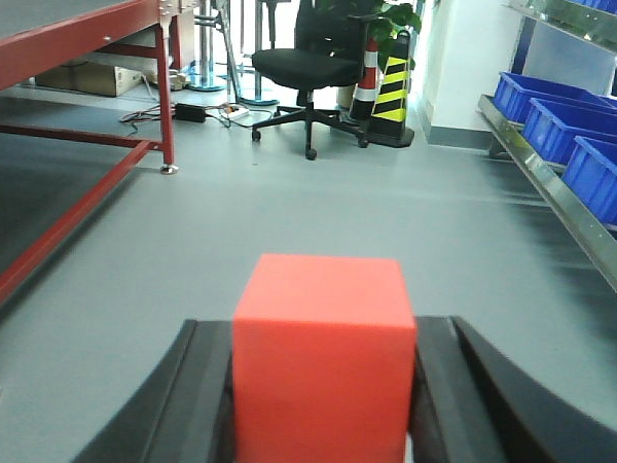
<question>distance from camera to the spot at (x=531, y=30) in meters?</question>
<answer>2.54 meters.</answer>
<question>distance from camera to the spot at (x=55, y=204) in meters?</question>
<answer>2.10 meters.</answer>
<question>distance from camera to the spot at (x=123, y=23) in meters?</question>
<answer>1.78 meters.</answer>
